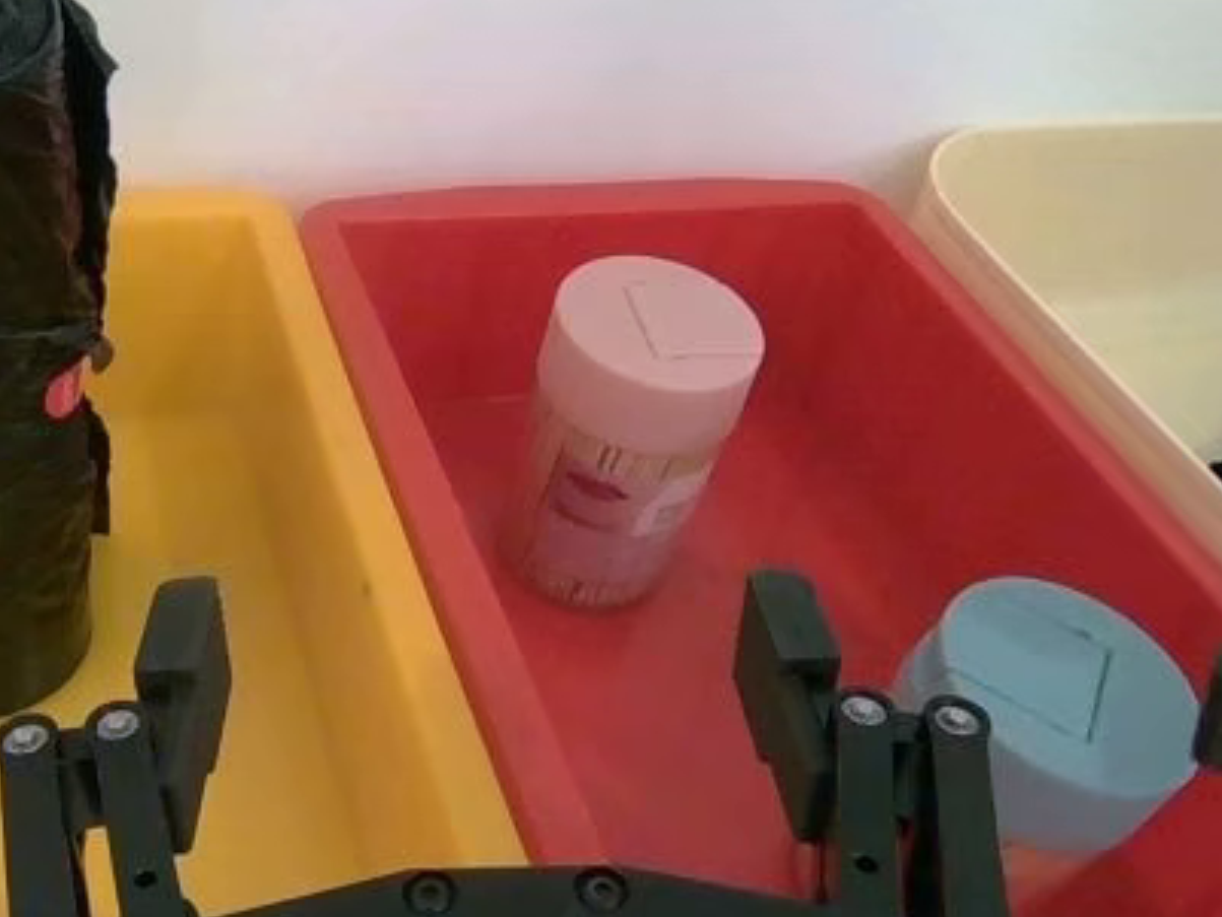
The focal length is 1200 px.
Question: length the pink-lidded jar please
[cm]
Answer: 9.5

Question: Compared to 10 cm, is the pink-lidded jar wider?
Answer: No.

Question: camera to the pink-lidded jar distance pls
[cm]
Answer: 28.3

